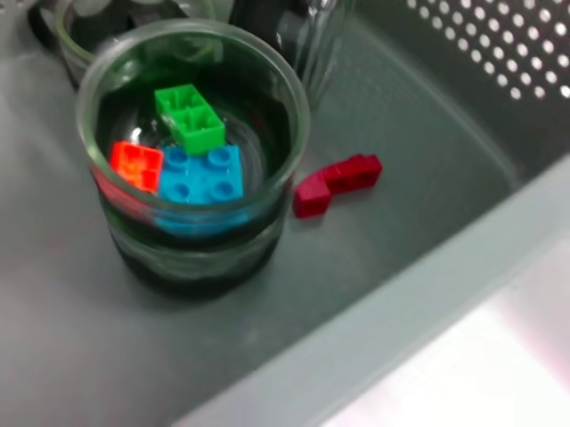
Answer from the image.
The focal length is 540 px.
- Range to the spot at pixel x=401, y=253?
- The distance from the camera to the spot at pixel x=401, y=253 is 267 mm.
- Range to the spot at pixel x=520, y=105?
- The distance from the camera to the spot at pixel x=520, y=105 is 285 mm.
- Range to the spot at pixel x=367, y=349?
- The distance from the camera to the spot at pixel x=367, y=349 is 83 mm.
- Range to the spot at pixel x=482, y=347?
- The distance from the camera to the spot at pixel x=482, y=347 is 252 mm.
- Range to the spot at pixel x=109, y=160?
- The distance from the camera to the spot at pixel x=109, y=160 is 200 mm.
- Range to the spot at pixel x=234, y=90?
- The distance from the camera to the spot at pixel x=234, y=90 is 218 mm.
